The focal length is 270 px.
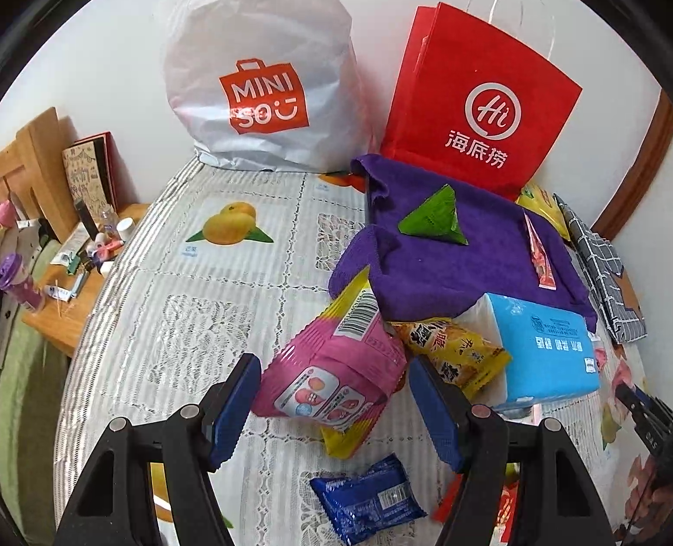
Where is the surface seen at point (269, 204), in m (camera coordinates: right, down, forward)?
(-0.074, -0.076, 0.282)

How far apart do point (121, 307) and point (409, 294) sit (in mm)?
245

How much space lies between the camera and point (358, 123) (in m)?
0.290

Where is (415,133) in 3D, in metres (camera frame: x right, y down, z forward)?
(0.103, -0.184, 0.307)

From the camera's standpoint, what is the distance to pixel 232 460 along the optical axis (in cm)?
13.0

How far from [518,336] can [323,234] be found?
0.200 m

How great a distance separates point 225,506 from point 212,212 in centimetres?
27.0

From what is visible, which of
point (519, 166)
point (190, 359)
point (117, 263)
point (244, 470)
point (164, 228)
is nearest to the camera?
point (244, 470)

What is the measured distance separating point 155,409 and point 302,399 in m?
0.120

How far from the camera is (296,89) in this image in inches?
9.15

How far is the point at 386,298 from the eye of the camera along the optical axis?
0.200 m

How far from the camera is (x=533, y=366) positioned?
144mm

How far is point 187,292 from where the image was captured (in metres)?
0.199

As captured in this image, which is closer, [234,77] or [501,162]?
[234,77]

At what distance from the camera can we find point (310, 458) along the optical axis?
141mm

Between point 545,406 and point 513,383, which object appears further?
point 545,406

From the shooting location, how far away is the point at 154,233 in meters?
0.233

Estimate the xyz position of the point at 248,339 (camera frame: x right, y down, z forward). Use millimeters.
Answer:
(-65, 49, 186)

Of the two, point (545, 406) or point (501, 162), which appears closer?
point (545, 406)

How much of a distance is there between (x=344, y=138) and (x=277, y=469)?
1.093 ft

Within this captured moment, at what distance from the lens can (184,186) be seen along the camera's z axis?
0.940 ft

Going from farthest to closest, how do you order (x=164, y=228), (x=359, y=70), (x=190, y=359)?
1. (x=359, y=70)
2. (x=164, y=228)
3. (x=190, y=359)

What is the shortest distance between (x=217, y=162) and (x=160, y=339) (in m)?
0.243
